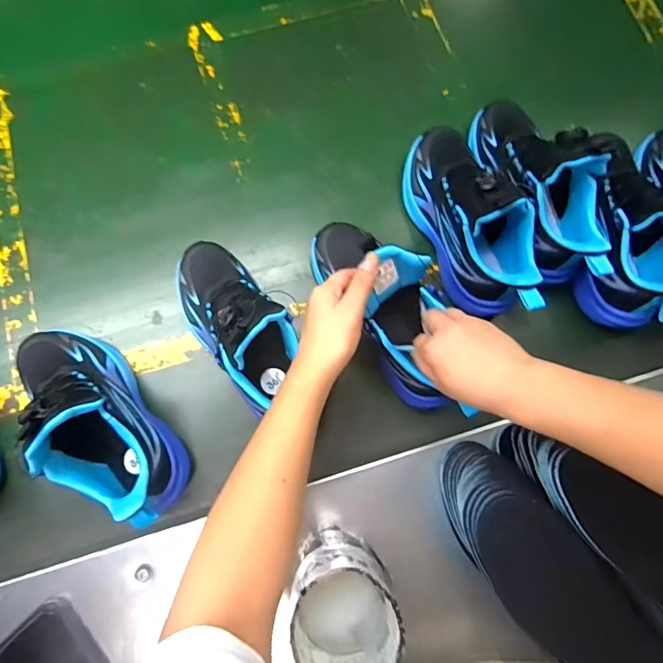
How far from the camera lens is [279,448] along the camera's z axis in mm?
326

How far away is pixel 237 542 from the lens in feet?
0.959

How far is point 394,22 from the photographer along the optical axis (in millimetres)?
611

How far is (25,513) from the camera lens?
0.472 meters

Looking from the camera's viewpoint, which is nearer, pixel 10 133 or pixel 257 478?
pixel 257 478

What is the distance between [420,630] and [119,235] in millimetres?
573

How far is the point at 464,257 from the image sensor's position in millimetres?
485

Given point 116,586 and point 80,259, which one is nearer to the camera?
point 116,586

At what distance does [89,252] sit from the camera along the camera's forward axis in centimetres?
52.3

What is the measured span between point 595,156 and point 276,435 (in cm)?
38.6

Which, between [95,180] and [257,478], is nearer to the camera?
[257,478]

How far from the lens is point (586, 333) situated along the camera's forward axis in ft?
1.878

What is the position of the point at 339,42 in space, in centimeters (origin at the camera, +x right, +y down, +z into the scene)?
(1.0, -41.0, 60.1)

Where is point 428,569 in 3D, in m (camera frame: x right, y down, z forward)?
(0.106, 0.265, 0.540)

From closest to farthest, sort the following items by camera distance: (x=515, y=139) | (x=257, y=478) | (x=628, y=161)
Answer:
(x=257, y=478)
(x=515, y=139)
(x=628, y=161)

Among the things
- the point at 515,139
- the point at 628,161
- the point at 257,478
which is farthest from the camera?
the point at 628,161

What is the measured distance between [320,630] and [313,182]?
18.42 inches

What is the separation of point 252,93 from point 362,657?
2.056ft

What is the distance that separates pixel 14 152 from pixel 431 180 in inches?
21.09

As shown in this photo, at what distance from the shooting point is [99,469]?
0.433 metres

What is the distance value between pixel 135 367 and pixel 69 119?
1.169 feet

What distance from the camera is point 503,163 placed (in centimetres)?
50.6

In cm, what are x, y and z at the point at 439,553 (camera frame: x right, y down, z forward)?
(11.7, 24.6, 53.7)
